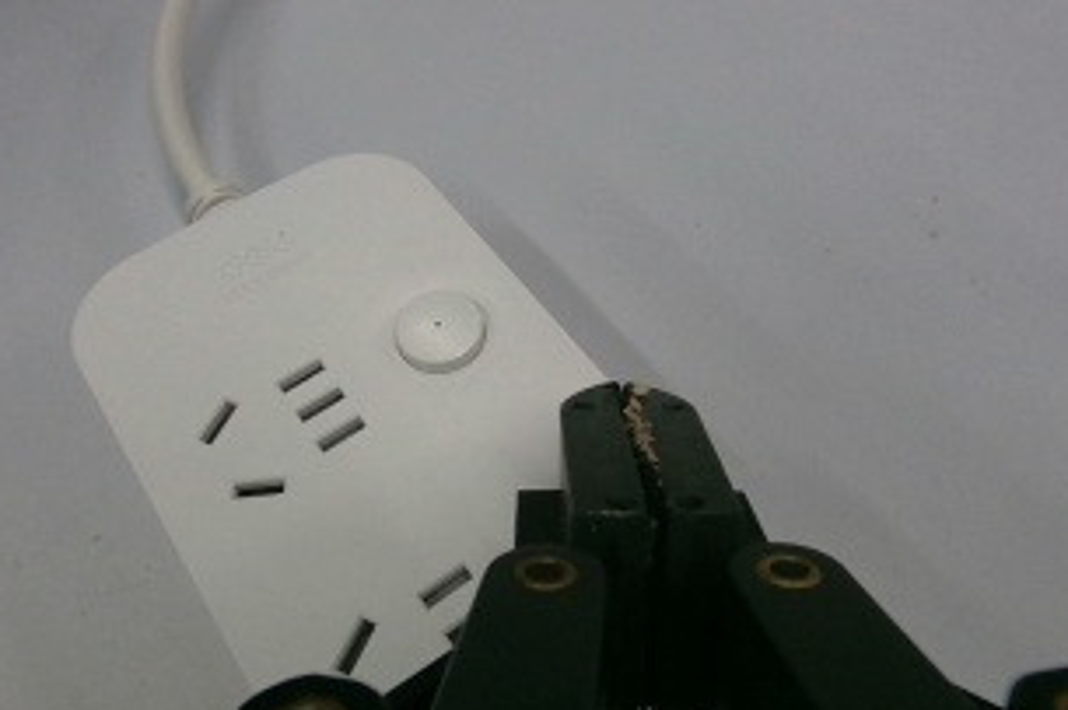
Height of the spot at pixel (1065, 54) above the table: 0.0 cm
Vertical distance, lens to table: 13.2 cm
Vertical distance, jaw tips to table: 3.0 cm
